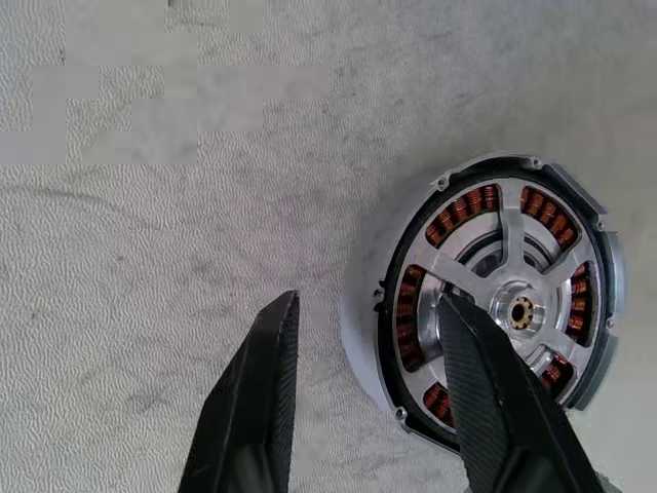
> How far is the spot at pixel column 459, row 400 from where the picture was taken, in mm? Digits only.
84
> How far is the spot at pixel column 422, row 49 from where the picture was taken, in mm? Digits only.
145
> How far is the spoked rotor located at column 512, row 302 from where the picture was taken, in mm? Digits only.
110
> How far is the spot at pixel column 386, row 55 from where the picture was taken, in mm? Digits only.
141
